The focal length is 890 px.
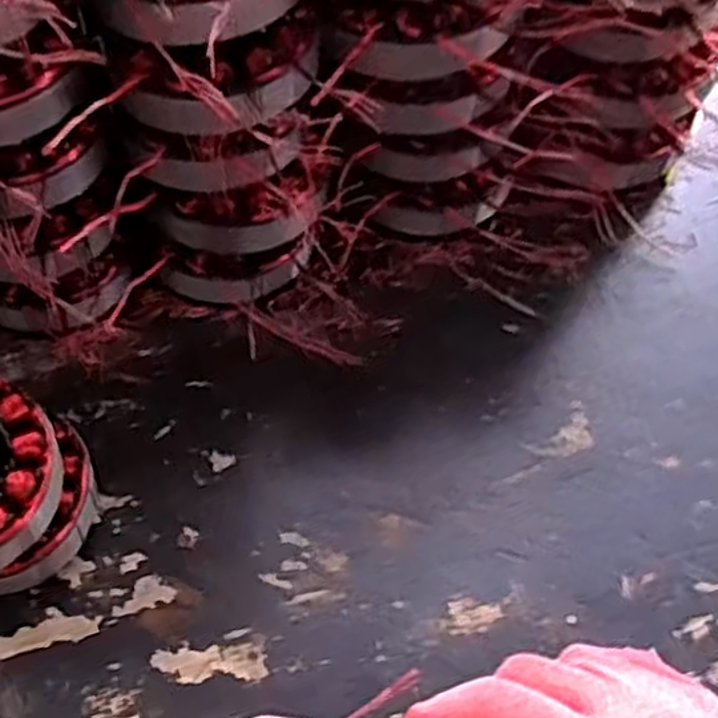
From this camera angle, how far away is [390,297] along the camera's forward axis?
18.50 inches

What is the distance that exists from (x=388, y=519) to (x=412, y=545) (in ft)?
0.053

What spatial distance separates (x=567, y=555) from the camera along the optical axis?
0.393 m

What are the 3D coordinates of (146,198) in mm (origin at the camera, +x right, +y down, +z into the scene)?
(-97, -71, 413)

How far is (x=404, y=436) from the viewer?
0.423 meters

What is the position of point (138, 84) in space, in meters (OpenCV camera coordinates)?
(-0.088, -0.105, 0.365)

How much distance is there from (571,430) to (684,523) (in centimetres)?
6.2

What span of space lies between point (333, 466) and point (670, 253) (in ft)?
0.686

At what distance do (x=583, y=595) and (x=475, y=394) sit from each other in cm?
10.8

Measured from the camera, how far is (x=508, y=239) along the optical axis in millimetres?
485

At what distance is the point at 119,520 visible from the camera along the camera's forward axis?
380 mm

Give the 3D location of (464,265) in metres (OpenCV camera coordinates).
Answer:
(0.050, -0.044, 0.483)

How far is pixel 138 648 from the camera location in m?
0.346

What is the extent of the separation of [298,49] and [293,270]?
100 mm

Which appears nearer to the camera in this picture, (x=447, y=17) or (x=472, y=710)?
(x=472, y=710)

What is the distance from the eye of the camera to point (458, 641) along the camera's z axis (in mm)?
363

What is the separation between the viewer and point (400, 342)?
453 millimetres

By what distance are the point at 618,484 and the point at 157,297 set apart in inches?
9.35

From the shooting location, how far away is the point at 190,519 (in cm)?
38.5
